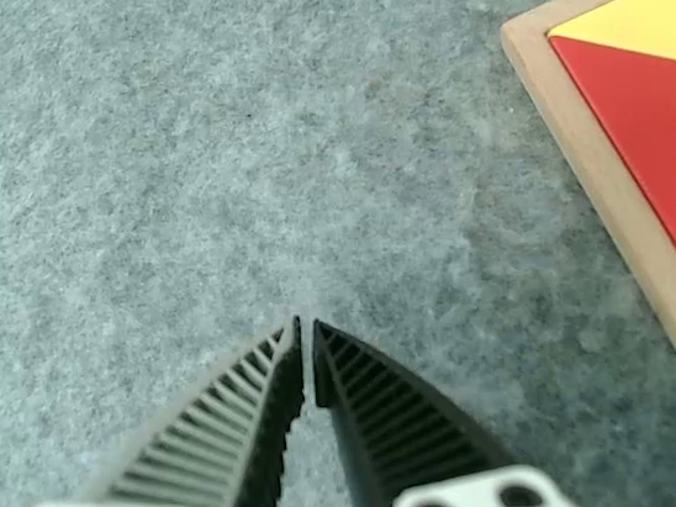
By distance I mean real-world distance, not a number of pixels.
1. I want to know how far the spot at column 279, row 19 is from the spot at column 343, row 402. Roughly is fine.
Straight line: 129 mm.
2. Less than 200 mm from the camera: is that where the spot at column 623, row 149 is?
Yes.
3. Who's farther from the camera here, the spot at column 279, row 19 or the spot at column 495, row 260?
That's the spot at column 279, row 19.
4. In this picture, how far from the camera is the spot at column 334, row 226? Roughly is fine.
Estimated at 161 mm.
